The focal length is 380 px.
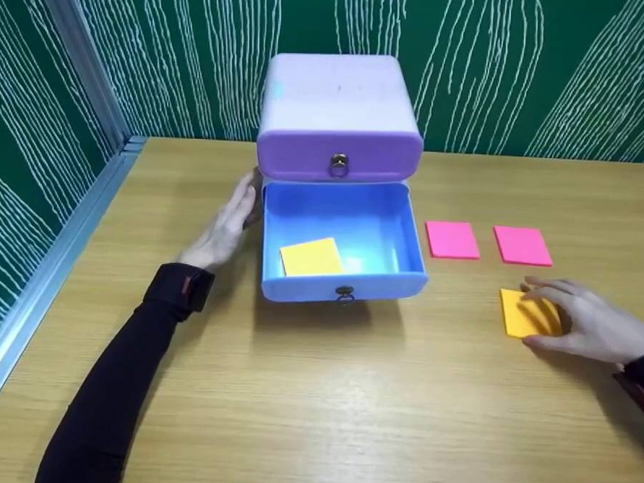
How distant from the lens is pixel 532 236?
0.645m

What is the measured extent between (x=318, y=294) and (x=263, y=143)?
19.3cm

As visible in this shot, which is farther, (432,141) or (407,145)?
(432,141)

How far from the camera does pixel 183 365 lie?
0.482 m

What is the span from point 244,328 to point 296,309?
0.078 metres

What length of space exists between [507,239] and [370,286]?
31.0cm

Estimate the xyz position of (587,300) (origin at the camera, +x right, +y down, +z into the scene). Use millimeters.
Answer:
(320, 71, 466)

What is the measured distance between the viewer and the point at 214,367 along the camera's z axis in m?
0.483

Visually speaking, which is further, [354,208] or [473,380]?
[354,208]

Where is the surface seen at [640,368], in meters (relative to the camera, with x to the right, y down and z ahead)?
(0.347, 0.138, 0.421)

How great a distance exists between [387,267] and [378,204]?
10.5 cm

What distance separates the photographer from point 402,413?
17.85 inches

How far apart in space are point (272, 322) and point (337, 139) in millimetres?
259

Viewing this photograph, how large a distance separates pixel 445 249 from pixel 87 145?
717 mm

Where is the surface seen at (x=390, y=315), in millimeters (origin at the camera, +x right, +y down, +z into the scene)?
(98, 105, 544)

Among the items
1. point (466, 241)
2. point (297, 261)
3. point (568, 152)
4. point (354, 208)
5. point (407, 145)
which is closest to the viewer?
point (407, 145)

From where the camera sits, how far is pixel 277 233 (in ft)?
1.726

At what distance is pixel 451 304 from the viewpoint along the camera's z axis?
0.558 m

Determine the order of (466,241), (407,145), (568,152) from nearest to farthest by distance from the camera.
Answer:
1. (407,145)
2. (466,241)
3. (568,152)

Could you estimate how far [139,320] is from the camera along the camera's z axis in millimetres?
425

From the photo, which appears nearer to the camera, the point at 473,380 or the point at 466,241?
the point at 473,380

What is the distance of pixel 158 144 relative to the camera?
2.543 ft

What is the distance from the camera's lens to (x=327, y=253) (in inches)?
20.31
